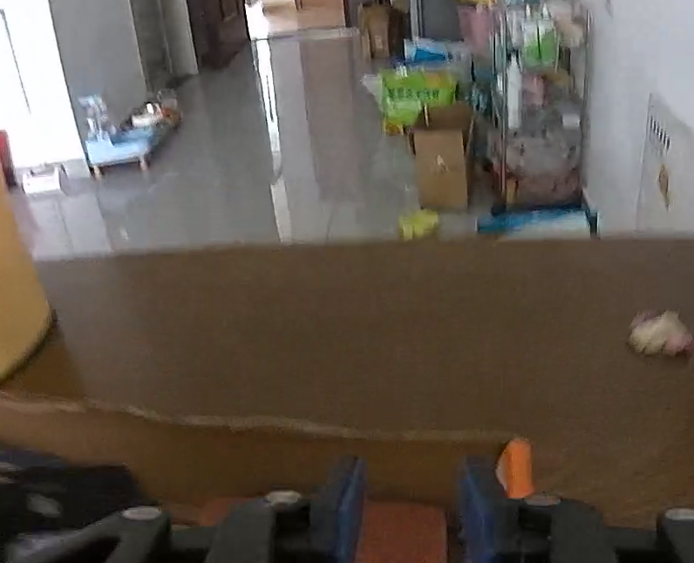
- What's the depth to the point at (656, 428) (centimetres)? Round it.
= 30
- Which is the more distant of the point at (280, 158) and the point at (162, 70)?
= point at (162, 70)
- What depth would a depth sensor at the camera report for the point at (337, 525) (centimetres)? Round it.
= 10
